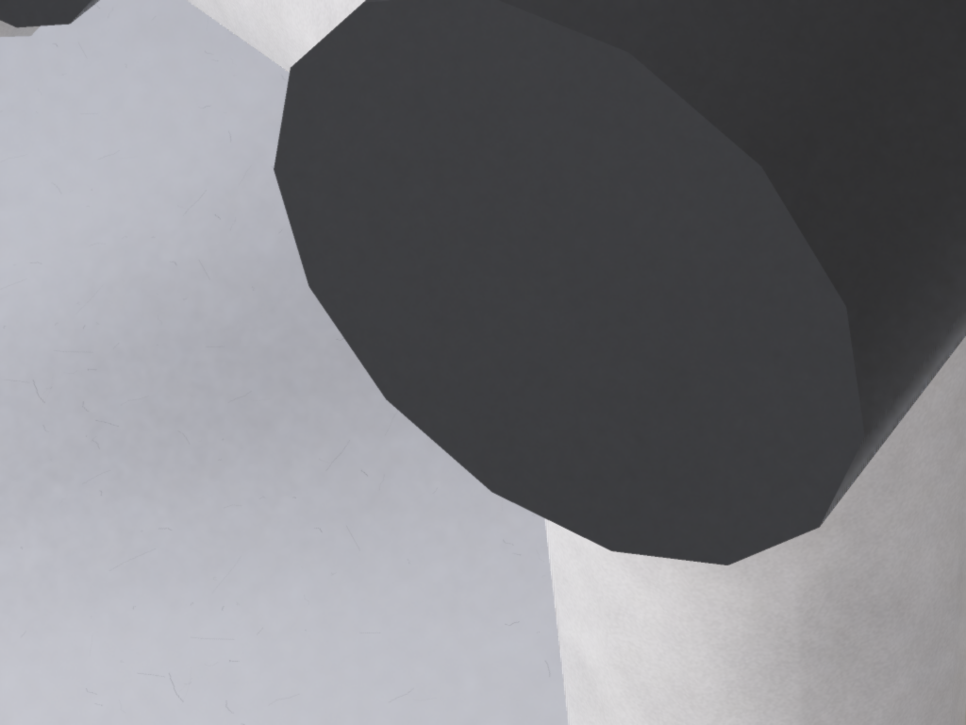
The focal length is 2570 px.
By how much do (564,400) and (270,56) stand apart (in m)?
0.152

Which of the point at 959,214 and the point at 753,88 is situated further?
the point at 959,214

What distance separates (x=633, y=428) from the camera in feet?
1.274

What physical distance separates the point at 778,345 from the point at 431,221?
0.195ft

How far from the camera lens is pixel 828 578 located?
1.421 ft

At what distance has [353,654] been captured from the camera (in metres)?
0.910

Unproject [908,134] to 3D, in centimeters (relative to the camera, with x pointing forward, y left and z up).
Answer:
(35.9, -5.9, 3.2)

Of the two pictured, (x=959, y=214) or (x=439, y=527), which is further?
(x=439, y=527)

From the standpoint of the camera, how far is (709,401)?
374 millimetres

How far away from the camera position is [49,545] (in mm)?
950

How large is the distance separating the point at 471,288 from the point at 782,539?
0.198ft

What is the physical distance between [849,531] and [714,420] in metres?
0.061

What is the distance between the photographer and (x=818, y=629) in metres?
0.441

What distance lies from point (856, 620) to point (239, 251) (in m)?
0.647

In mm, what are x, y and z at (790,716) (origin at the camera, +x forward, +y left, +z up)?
(454, -54, -62)

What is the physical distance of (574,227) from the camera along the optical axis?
1.206 ft

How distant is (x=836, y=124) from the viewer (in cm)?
34.9

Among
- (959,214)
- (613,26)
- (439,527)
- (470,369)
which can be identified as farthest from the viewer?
(439,527)

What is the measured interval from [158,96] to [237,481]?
236 millimetres

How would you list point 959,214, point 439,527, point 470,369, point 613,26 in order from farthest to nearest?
point 439,527 > point 470,369 > point 959,214 > point 613,26

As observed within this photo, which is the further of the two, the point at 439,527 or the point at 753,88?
the point at 439,527

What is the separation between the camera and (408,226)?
390 millimetres

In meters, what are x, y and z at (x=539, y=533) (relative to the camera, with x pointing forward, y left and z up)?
(0.949, -0.021, -0.063)
